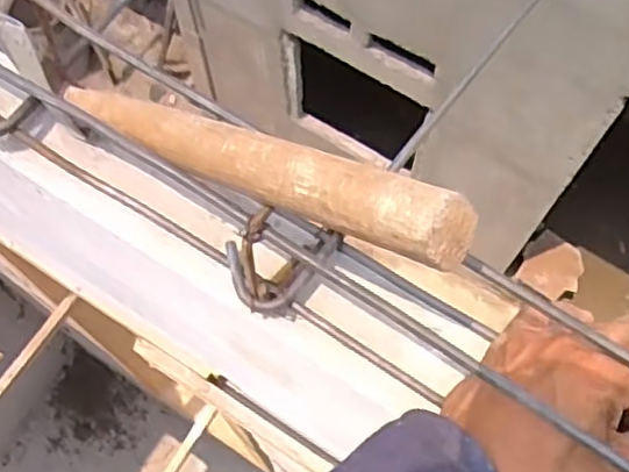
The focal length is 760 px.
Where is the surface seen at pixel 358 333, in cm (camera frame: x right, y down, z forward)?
(2.6, 5.8, 45.4)

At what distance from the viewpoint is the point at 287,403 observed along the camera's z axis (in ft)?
3.116

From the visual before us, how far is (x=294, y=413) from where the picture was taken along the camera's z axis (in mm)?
948

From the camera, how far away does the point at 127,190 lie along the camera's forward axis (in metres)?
0.481

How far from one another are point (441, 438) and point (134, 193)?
248 mm

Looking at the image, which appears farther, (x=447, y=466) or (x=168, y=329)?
(x=168, y=329)

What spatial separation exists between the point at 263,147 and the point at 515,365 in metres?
0.169

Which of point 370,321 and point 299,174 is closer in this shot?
point 299,174

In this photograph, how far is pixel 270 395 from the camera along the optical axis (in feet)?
3.119

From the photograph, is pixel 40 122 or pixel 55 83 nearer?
pixel 55 83

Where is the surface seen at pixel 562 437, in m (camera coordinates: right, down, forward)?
(0.114, 0.093, 0.349)

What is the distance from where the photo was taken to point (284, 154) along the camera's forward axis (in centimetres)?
33.1

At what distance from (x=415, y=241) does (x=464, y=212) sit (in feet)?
0.080

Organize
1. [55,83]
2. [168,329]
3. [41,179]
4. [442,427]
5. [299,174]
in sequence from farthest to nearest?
[168,329] > [41,179] > [55,83] > [442,427] > [299,174]

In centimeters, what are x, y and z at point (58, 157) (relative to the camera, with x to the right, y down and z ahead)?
(-16.2, -5.0, 47.7)

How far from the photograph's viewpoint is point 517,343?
15.64 inches

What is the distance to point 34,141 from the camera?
0.483 meters

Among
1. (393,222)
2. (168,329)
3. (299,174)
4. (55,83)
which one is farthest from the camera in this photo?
(168,329)

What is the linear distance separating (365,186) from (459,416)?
0.150 m

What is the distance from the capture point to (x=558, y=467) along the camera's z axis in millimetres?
352

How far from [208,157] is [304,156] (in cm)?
5.9

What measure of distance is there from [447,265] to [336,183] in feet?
0.182

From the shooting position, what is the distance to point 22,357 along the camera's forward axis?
1.413 m
